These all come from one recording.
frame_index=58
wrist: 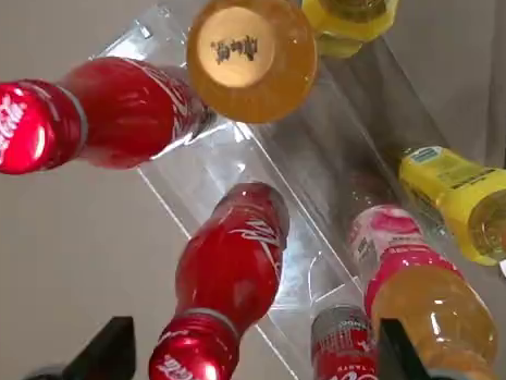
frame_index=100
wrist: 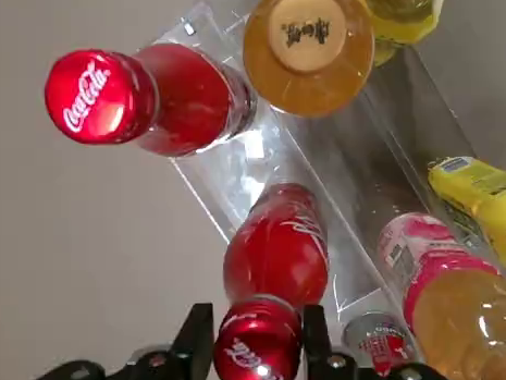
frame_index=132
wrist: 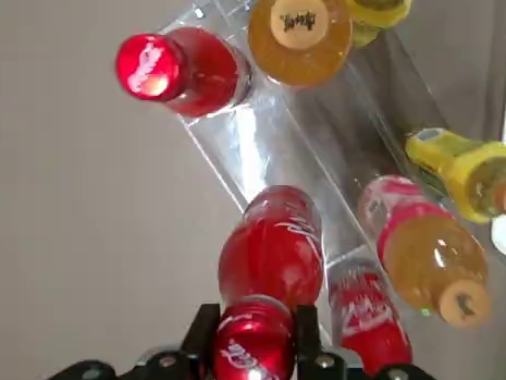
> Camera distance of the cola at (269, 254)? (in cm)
Close to 18.3 centimetres.
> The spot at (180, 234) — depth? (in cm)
55.8 centimetres.
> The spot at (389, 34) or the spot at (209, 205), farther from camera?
Looks like the spot at (209, 205).
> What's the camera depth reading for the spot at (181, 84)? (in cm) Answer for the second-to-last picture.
Roughly 15.9 centimetres.
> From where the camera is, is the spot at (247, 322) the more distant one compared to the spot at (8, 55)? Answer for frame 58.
no
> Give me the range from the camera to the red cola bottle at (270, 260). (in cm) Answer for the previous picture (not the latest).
18.0 centimetres, roughly.
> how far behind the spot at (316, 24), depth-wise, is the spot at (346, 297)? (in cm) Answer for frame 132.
I'd say 11.3 centimetres.
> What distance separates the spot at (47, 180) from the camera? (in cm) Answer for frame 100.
I'd say 49.9 centimetres.
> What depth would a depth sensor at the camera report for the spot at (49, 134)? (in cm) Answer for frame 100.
The camera is 48.8 centimetres from the spot at (49, 134).
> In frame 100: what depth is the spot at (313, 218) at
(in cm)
The spot at (313, 218) sits about 23.1 centimetres away.
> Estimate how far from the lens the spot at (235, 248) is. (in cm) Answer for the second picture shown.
19.6 centimetres or so.
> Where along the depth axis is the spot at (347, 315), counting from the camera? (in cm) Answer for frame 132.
I'd estimate 29.1 centimetres.
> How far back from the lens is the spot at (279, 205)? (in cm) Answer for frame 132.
24.0 centimetres or so.
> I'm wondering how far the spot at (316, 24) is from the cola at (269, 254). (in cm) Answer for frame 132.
Approximately 11.2 centimetres.
